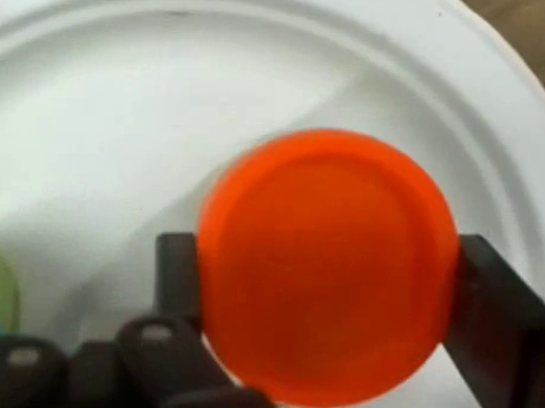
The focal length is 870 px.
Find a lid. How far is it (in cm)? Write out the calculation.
Location: (327, 225)
Edges: (327, 130), (327, 406)
Size in pixels = 406 - 130 = 276 px
True size ≈ 5.2 cm
Distance from the camera = focal length · true size / size in pixels = 870 · 5.2 / 276 = 16.4 cm
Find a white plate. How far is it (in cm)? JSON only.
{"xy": [27, 117], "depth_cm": 21.3}
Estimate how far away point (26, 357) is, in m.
0.115
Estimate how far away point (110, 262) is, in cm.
22.7
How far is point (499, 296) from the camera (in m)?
0.141
